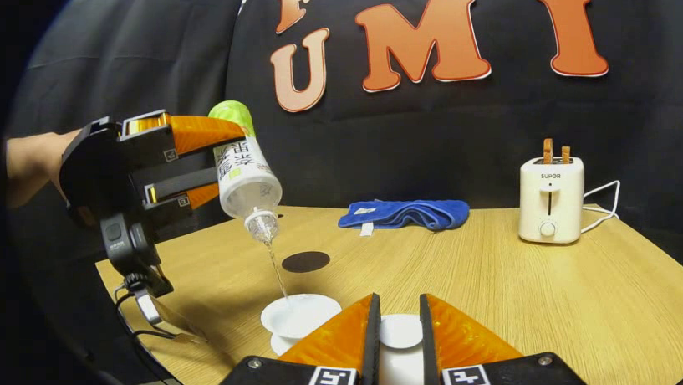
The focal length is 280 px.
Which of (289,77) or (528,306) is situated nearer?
(528,306)

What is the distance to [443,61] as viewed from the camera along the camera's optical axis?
536 millimetres

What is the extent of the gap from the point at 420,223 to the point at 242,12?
137.2 cm

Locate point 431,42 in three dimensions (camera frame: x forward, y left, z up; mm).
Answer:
(535, -205, 425)

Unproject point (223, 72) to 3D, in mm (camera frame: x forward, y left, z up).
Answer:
(1071, 602, 626)

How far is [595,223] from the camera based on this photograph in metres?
0.336

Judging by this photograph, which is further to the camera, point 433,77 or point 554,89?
point 433,77

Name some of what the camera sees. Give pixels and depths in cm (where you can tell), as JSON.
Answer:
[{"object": "teacup", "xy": [300, 315]}, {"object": "bench", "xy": [544, 290], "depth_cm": 24.1}, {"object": "white lid", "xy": [400, 333], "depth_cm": 11.1}, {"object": "toaster", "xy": [549, 199], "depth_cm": 33.0}]

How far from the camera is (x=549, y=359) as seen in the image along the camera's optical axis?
0.052m

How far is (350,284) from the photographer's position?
395 millimetres

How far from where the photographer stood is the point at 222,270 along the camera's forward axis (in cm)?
50.4

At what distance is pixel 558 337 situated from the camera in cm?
15.6

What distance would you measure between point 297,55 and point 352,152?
44.4 cm

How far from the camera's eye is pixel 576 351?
4.91 inches

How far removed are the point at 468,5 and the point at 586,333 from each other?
2.478 feet

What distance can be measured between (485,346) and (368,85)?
0.722 meters

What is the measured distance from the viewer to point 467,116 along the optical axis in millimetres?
553

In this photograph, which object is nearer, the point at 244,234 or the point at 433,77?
the point at 433,77
